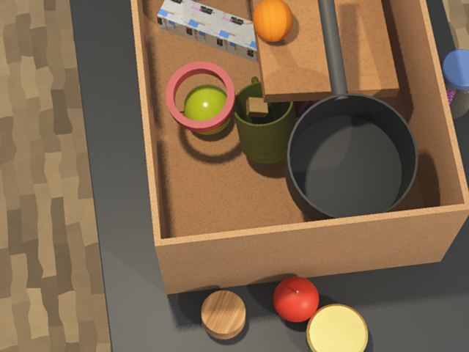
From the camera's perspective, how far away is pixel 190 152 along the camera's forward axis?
1.55m

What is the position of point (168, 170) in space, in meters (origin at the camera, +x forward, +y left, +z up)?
(1.539, 0.099, 0.008)

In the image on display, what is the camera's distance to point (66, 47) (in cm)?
240.7

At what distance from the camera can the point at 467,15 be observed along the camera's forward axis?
7.991ft

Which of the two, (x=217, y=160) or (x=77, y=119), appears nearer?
(x=217, y=160)

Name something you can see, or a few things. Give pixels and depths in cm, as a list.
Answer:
- block (256,107): 146.8 cm
- box (209,27): 158.9 cm

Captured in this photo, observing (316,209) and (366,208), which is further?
(366,208)

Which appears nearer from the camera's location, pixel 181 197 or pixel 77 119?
pixel 181 197

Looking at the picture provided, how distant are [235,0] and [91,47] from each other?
243mm

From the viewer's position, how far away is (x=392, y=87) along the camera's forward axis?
1.43 metres

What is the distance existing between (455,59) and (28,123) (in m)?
1.16

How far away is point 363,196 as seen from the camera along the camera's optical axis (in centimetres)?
140.8

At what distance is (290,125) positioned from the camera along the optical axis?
144.6cm

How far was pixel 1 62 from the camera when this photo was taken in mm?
2392

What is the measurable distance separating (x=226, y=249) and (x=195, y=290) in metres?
0.18

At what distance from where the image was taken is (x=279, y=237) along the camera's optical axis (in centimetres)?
129.6

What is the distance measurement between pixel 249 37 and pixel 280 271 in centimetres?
38.1

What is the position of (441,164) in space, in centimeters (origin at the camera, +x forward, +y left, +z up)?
(138.1, -28.0, 1.5)
